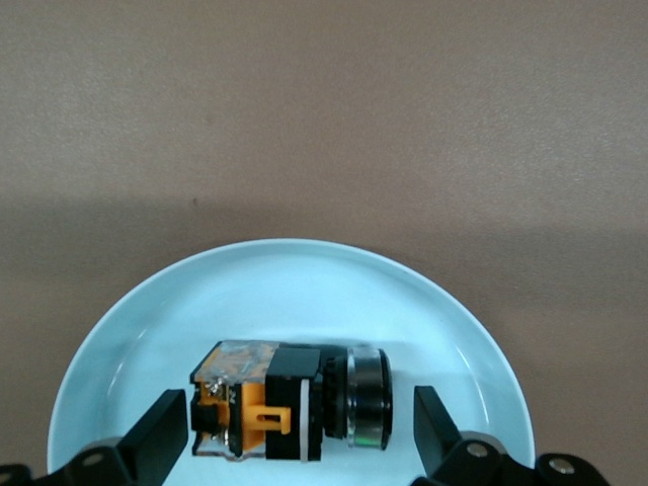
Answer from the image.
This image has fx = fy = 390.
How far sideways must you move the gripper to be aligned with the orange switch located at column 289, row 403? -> 0.2 cm left
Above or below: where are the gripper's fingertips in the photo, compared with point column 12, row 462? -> Above
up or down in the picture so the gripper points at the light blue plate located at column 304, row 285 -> Up
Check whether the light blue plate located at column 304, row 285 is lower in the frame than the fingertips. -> No
